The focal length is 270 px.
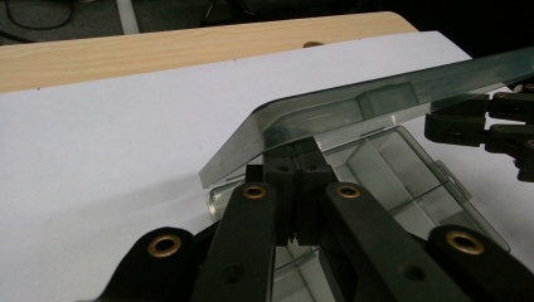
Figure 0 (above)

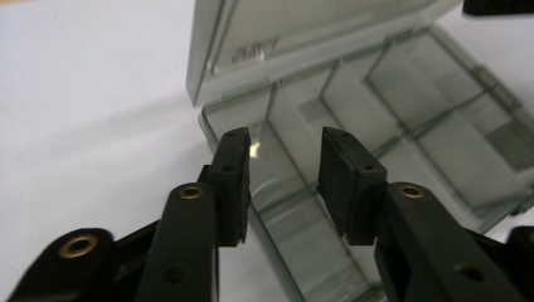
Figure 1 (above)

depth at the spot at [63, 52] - 202 mm
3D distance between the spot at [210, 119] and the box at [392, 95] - 142 mm
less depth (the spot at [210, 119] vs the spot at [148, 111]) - The spot at [210, 119]
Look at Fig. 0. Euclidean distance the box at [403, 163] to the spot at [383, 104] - 178 mm
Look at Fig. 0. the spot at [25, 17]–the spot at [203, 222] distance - 1519 mm
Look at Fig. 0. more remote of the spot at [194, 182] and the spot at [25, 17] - The spot at [25, 17]
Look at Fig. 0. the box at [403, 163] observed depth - 252 mm
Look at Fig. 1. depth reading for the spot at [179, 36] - 224 mm
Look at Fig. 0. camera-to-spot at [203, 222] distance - 215 mm
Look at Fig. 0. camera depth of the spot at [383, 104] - 99 mm
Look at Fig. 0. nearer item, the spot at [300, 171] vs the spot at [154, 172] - The spot at [300, 171]
